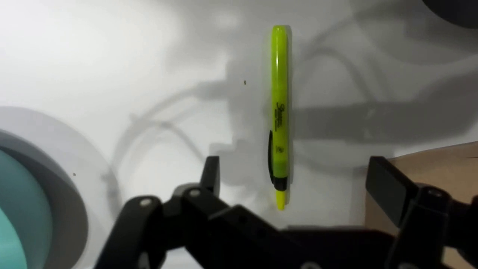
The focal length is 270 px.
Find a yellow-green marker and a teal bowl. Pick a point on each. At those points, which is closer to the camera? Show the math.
Yellow-green marker: at (279, 133), depth ≈ 22.7 cm
Teal bowl: at (24, 201), depth ≈ 20.1 cm
Comparison: 20.1 < 22.7
Answer: teal bowl
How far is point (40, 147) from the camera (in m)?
0.238
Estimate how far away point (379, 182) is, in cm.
14.5
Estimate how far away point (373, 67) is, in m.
0.221
